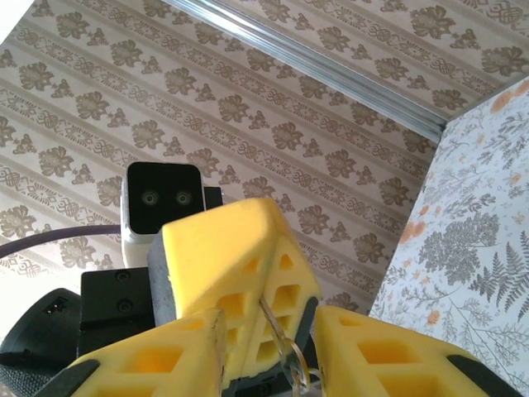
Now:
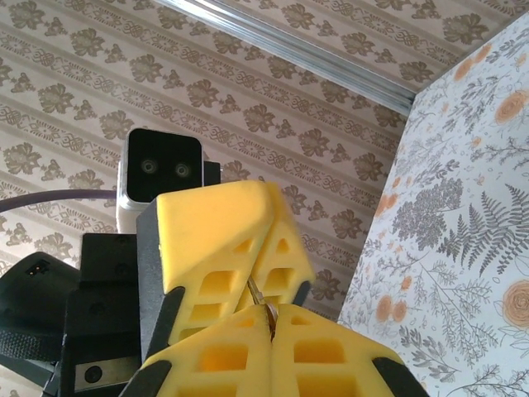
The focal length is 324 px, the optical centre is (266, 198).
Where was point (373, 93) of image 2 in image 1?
[403, 117]
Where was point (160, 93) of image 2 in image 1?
[192, 105]
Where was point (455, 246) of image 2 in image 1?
[490, 286]
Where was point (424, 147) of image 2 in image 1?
[456, 177]
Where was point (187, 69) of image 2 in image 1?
[219, 84]
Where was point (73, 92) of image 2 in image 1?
[109, 100]
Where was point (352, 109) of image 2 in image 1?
[381, 132]
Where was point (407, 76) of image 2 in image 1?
[439, 103]
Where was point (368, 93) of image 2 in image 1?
[397, 118]
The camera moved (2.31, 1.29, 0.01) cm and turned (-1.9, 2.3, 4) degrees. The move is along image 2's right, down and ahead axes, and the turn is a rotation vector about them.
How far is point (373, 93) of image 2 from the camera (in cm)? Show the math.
In image 1: (403, 117)
Lens distortion: small
With the camera's turn undone = (403, 117) rotated by (1.9, -2.3, -4) degrees = (383, 98)
Shift in x = 383 - 373 = 10 px
Pixels from centre = 383 - 266 = 117 px
Depth = (focal length * move right - pixels from centre * move ahead) / shift = (324 * 2.31 - 117 * 0.01) / 10 = (748.44 - 1.17) / 10 = 747.27 / 10 = 74.7 cm
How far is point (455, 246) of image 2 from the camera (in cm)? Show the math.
In image 1: (490, 286)
Lens distortion: small
With the camera's turn undone = (490, 286) rotated by (1.9, -2.3, -4) degrees = (475, 258)
Shift in x = 475 - 455 = 20 px
Pixels from centre = 475 - 266 = 209 px
Depth = (focal length * move right - pixels from centre * move ahead) / shift = (324 * 2.31 - 209 * 0.01) / 20 = (748.44 - 2.09) / 20 = 746.35 / 20 = 37.3 cm
